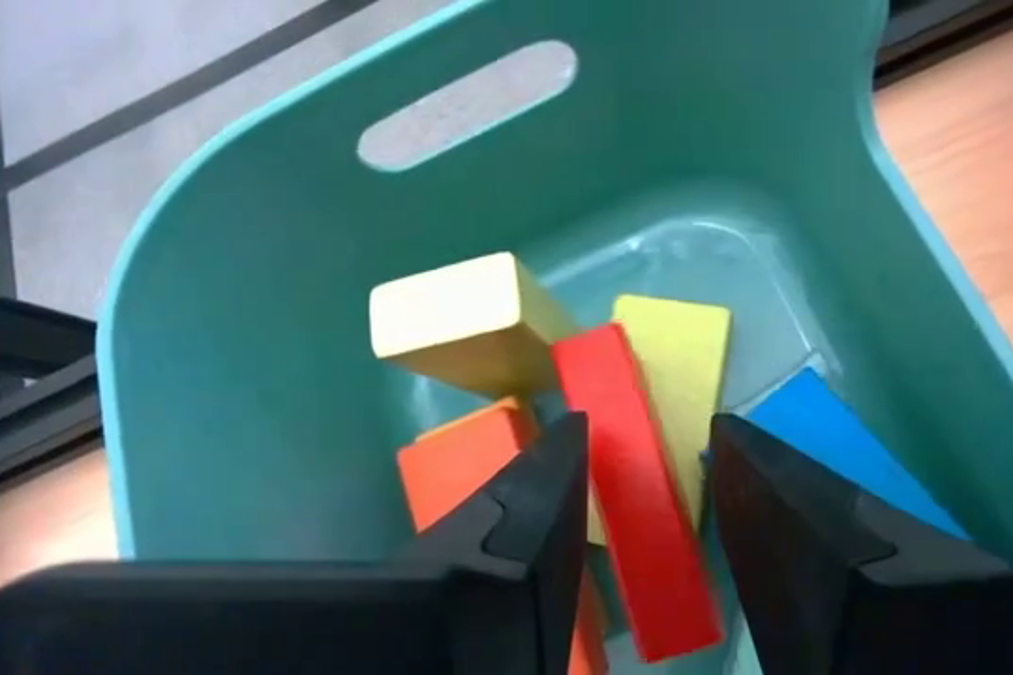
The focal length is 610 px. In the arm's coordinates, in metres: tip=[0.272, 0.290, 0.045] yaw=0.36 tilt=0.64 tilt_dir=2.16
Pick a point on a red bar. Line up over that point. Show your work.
Red bar: at (633, 467)
Spot straight below the gripper: (648, 449)
Gap right in the picture ≈ -0.003 m
Gap up in the picture ≈ -0.003 m
Picture right, in the arm's axes = (cos(yaw), sin(yaw)) = (cos(0.36), sin(0.36)) = (0.936, 0.352)
Picture up, in the arm's axes = (-sin(yaw), cos(yaw)) = (-0.352, 0.936)
Move = gap right × picture right + gap up × picture up = -0.003 × (0.936, 0.352) + (-0.003) × (-0.352, 0.936) = (-0.002, -0.004) m
Goal = tip + move = (0.272, 0.290) + (-0.002, -0.004) = (0.270, 0.286) m
Distance to move = √((-0.002)² + (-0.004)²) = 0.004 m
Lined up already (within 0.02 m)? 0.004 < 0.02, so yes
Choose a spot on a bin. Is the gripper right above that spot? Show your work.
Bin: at (211, 338)
Spot straight below the gripper: (648, 449)
Gap right in the picture ≈ -0.084 m
Gap up in the picture ≈ 0.022 m
Picture right, in the arm's axes = (cos(yaw), sin(yaw)) = (cos(0.36), sin(0.36)) = (0.936, 0.352)
Picture up, in the arm's axes = (-sin(yaw), cos(yaw)) = (-0.352, 0.936)
Move = gap right × picture right + gap up × picture up = -0.084 × (0.936, 0.352) + 0.022 × (-0.352, 0.936) = (-0.086, -0.009) m
Goal = tip + move = (0.272, 0.290) + (-0.086, -0.009) = (0.186, 0.281) m
Distance to move = √((-0.086)² + (-0.009)²) = 0.086 m
Lined up (within 0.02 m)? 0.086 ≥ 0.02, so no
